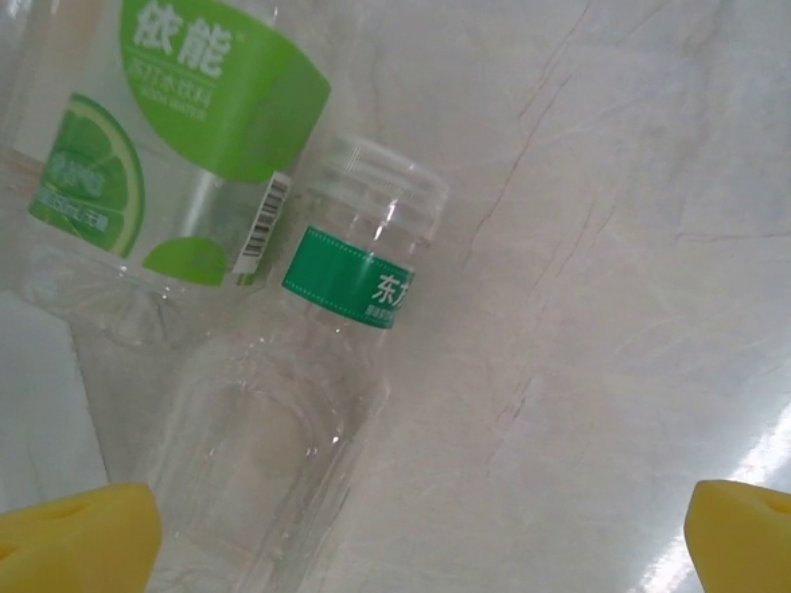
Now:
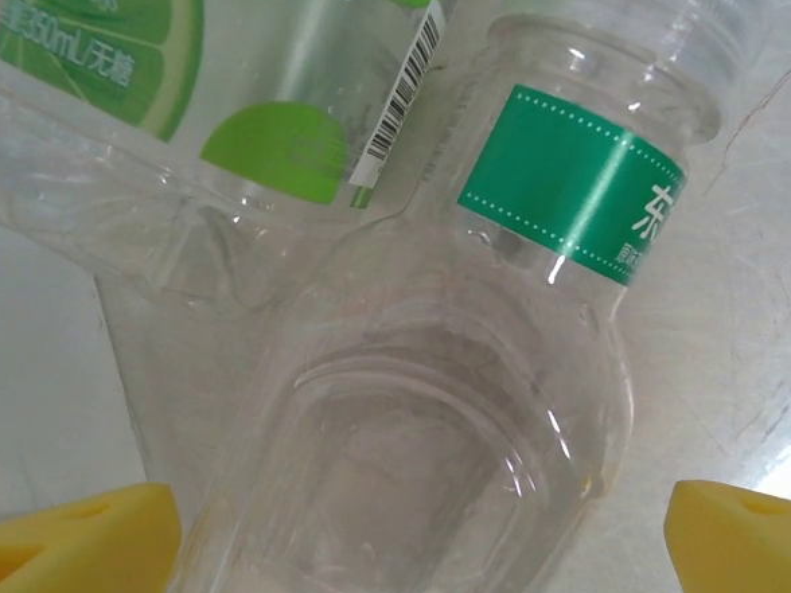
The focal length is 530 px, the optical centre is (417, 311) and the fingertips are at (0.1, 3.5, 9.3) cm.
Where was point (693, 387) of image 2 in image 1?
[467, 390]
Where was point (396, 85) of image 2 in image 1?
[256, 218]
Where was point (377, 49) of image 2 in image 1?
[239, 205]
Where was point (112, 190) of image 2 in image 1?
[93, 282]
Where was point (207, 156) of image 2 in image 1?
[146, 265]
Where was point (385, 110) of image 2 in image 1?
[251, 232]
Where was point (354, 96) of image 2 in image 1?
[227, 229]
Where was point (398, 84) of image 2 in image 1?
[259, 217]
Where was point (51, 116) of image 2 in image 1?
[61, 245]
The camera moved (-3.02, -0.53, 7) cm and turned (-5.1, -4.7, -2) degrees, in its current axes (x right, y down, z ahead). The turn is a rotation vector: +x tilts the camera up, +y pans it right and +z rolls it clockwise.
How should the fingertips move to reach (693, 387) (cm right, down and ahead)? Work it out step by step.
In image 1: (467, 390)
Lens distortion: small
With the camera's turn undone = (467, 390) rotated by (5.1, 4.7, 2) degrees = (509, 345)
Shift in x = 509 - 693 = -184 px
Pixels from centre = 509 - 417 = 92 px
Depth = (focal length · move right - pixels from centre · move ahead) / shift = (530 · (-3.02) - 92 · 7) / (-184) = (-1600.6 - 644) / (-184) = -2244.6 / (-184) = 12.2 cm
Right of the camera = (x - centre x) · depth / focal length = (693 - 417) · 12.2 / 530 = 6.4 cm
Down from the camera = (y - centre y) · depth / focal length = (387 - 311) · 12.2 / 530 = 1.7 cm
From the fingertips = (right, down, depth) - fingertips = (6.4, 1.7, 12.2) - (0.1, 3.5, 9.3) = (6.3, -1.8, 2.9) cm
If I closed now, would that point be between the fingertips? no
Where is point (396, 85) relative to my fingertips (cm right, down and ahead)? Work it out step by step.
In image 1: (256, 218)
Lens distortion: small
With the camera's turn undone = (256, 218) rotated by (5.1, 4.7, 2) degrees = (304, 166)
Shift in x = 304 - 396 = -92 px
Pixels from centre = 304 - 417 = -113 px
Depth = (focal length · move right - pixels from centre · move ahead) / shift = (530 · (-3.02) - (-113) · 7) / (-92) = (-1600.6 - (-791)) / (-92) = -809.6 / (-92) = 8.8 cm
Right of the camera = (x - centre x) · depth / focal length = (396 - 417) · 8.8 / 530 = -0.3 cm
Down from the camera = (y - centre y) · depth / focal length = (85 - 311) · 8.8 / 530 = -3.8 cm
From the fingertips = (right, down, depth) - fingertips = (-0.3, -3.8, 8.8) - (0.1, 3.5, 9.3) = (-0.4, -7.3, -0.5) cm
If I closed now, would that point be between the fingertips? no
